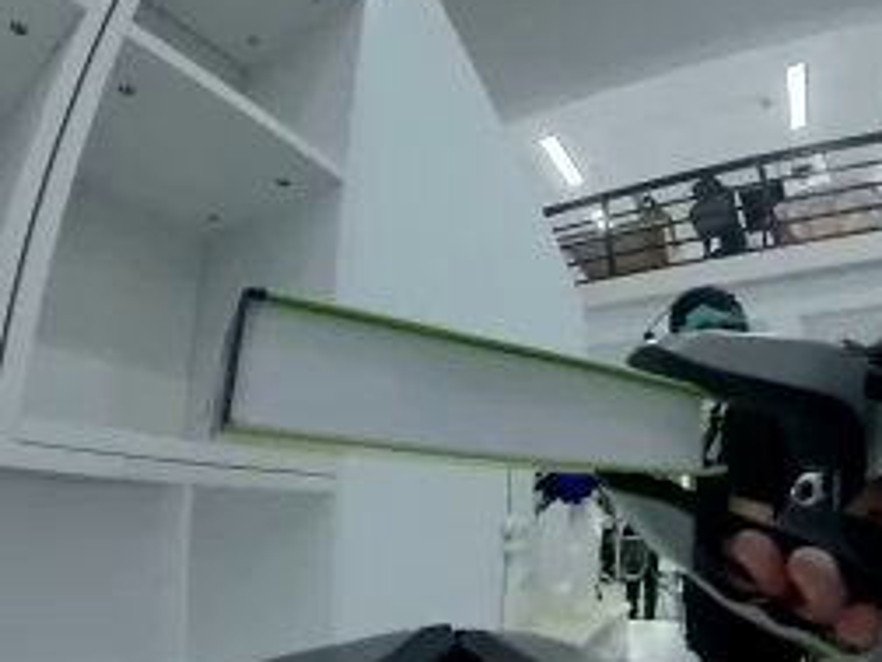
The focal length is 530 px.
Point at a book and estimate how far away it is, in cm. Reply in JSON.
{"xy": [414, 397], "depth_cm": 11.7}
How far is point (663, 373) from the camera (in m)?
0.171
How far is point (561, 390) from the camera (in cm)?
13.7
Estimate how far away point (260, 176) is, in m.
0.519
